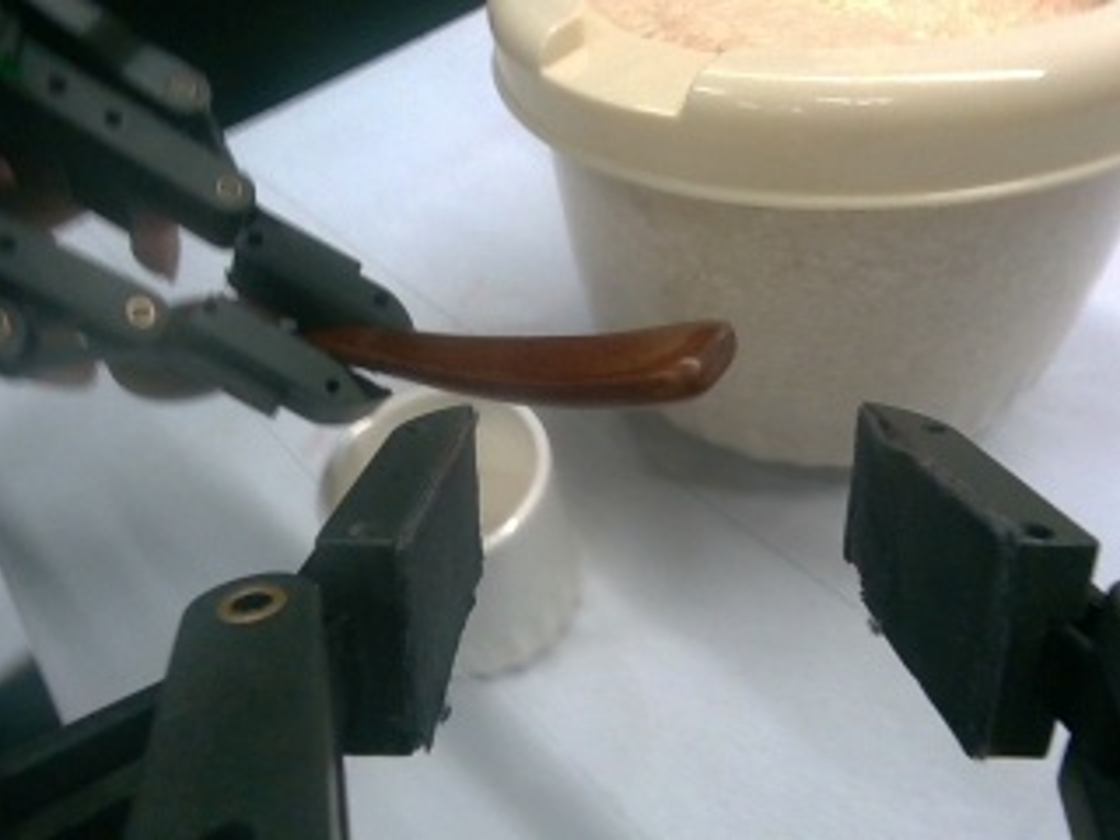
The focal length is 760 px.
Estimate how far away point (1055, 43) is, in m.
0.146
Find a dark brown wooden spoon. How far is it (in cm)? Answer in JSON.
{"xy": [645, 365], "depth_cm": 9.4}
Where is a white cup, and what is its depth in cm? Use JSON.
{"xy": [533, 568], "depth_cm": 20.3}
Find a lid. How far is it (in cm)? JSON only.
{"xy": [946, 120], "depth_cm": 14.4}
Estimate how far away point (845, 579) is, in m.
0.243
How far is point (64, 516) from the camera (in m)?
0.305
